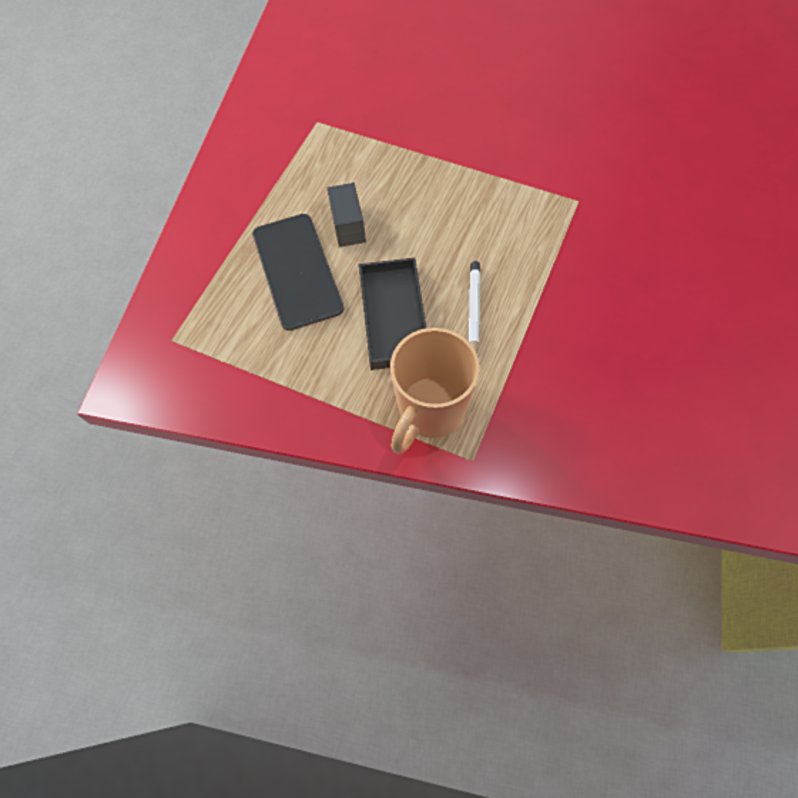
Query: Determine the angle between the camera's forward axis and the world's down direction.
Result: Around 24 degrees
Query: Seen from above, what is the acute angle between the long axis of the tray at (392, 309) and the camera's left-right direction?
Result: Around 83 degrees
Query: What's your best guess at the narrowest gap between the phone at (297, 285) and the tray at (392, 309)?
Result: Around 2.1 cm
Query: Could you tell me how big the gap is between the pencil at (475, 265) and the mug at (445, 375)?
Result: Around 3.2 cm
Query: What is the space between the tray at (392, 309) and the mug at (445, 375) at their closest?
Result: Around 1.5 cm
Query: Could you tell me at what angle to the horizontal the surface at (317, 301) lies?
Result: Around 0 degrees
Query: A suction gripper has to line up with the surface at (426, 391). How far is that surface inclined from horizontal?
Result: Around 0 degrees
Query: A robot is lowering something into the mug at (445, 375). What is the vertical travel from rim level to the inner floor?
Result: Around 8.5 cm
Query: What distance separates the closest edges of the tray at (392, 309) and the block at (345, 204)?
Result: Around 3.9 cm
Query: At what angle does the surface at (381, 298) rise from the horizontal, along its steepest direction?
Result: Around 0 degrees
